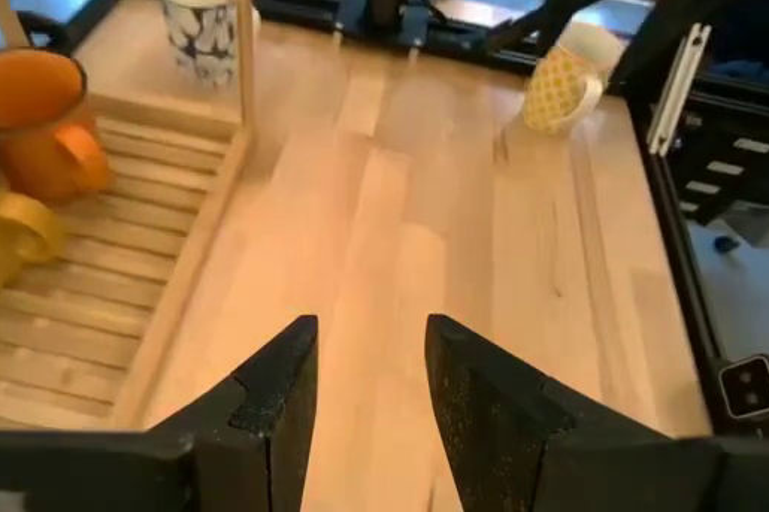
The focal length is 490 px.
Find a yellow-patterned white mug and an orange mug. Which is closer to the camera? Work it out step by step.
Yellow-patterned white mug: pixel (571, 73), depth ≈ 53.2 cm
Orange mug: pixel (14, 93), depth ≈ 43.4 cm
Depths: 43.4 < 53.2
Answer: orange mug
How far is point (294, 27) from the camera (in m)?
0.686
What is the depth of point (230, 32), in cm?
53.6
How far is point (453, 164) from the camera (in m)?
0.556
